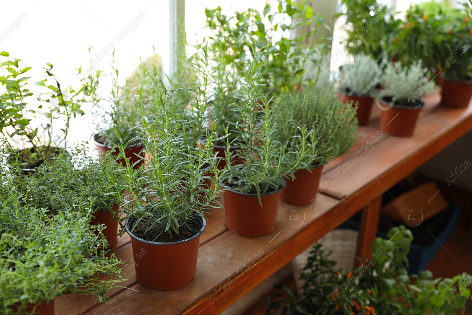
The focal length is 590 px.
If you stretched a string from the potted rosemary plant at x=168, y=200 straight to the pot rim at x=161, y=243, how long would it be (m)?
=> Roughly 0.07 meters.
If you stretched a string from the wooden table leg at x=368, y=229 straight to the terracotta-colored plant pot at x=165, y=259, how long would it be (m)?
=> Roughly 0.83 meters.
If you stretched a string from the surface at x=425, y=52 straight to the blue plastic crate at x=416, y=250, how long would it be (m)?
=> Roughly 0.66 meters.
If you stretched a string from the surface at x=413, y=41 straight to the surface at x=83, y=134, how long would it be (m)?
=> Roughly 1.12 meters.
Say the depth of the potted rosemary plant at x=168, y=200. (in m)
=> Roughly 0.96 meters.
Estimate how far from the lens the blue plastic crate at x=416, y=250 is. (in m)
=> Roughly 2.01 meters.
